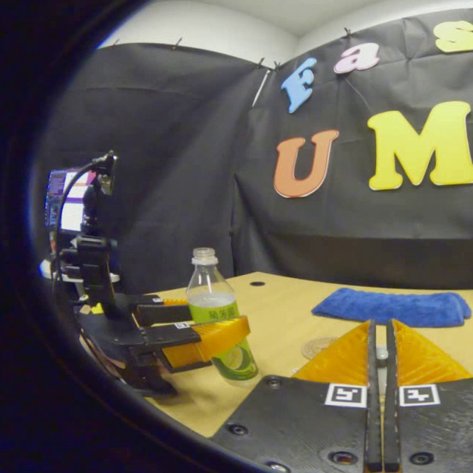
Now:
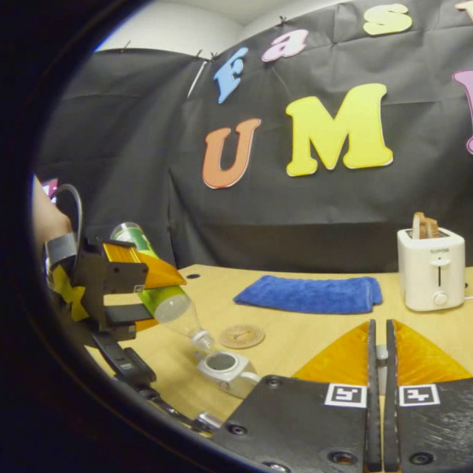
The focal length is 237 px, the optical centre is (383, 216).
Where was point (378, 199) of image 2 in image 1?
[465, 216]
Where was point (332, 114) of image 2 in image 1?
[418, 130]
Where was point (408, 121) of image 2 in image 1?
out of view
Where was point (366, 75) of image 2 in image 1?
[447, 92]
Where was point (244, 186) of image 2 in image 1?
[322, 197]
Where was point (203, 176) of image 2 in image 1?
[275, 184]
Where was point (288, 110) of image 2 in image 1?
[370, 123]
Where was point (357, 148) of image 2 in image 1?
[444, 165]
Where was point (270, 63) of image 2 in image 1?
[343, 75]
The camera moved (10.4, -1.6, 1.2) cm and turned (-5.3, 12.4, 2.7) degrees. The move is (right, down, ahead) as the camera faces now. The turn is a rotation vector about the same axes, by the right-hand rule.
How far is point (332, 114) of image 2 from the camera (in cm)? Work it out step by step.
In image 1: (418, 130)
Lens distortion: too large to triangulate
Depth ≈ 69.0 cm
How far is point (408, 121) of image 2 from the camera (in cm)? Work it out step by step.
In image 1: out of view, so can't triangulate
Depth ≈ 62.9 cm
